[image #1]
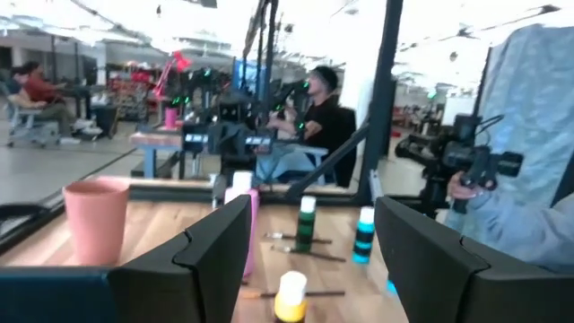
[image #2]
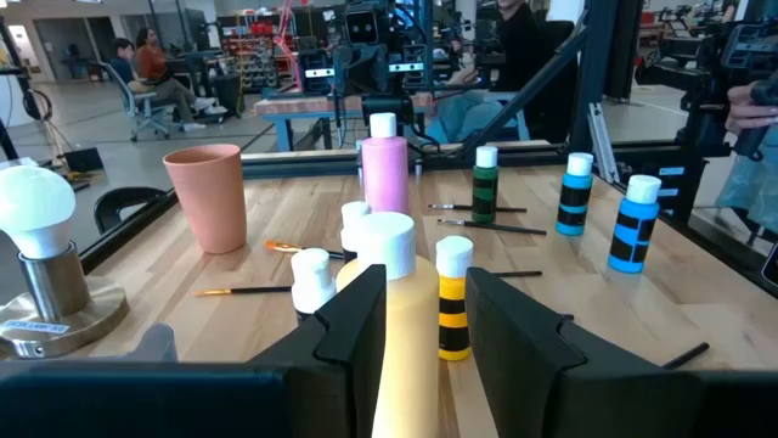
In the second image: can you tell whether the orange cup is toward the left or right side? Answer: left
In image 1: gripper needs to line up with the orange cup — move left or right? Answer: left
